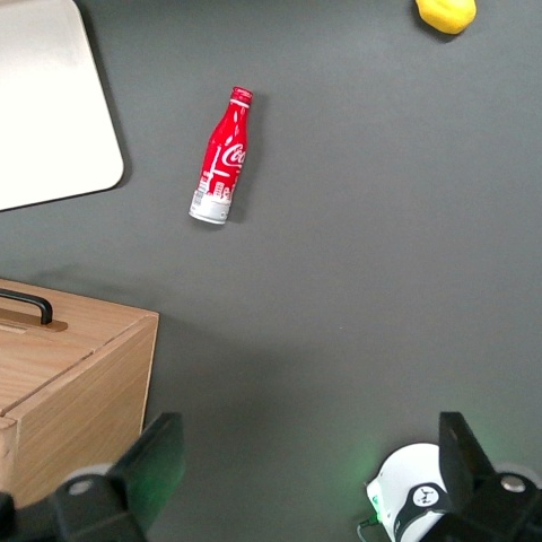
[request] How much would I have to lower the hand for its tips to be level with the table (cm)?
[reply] The drop is 51.5cm.
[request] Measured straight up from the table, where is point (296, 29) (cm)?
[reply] Its height is 0.0cm.
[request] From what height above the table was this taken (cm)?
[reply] It's 65.7cm up.
